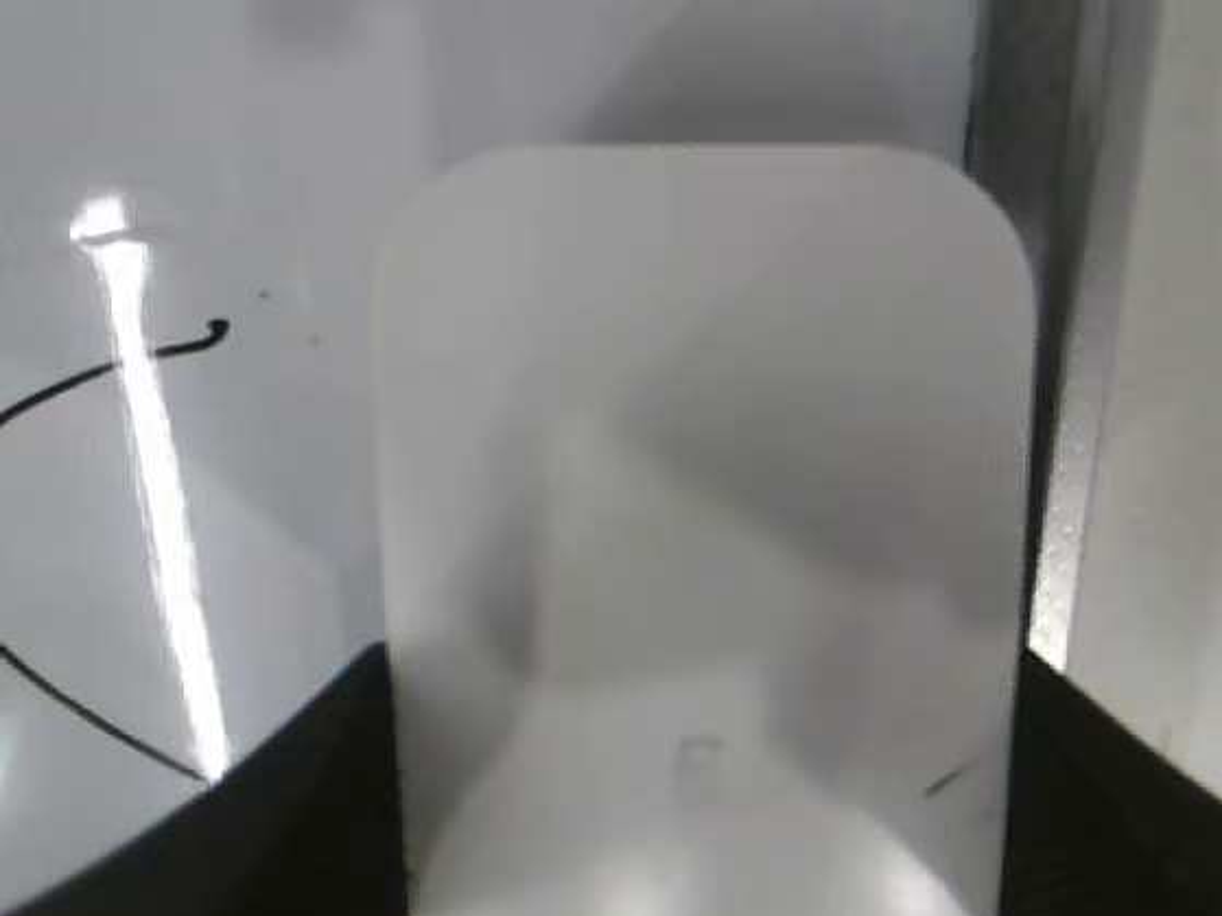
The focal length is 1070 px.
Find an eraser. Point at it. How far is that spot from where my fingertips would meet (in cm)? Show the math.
Where the fingertips would meet: at (694, 709), depth ≈ 12.1 cm
Eraser: at (700, 591), depth ≈ 10.2 cm
Forward = object depth - fingertip depth = 10.2 - 12.1 = -1.9 cm
Right of the fingertips ≈ 0.1 cm
Down from the fingertips ≈ -1.5 cm
Distance = √(forward² + right² + down²) = √((-1.9)² + 0.1² + (-1.5)²) = 2.4 cm
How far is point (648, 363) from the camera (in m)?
0.098
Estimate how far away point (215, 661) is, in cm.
15.0
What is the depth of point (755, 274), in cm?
9.7
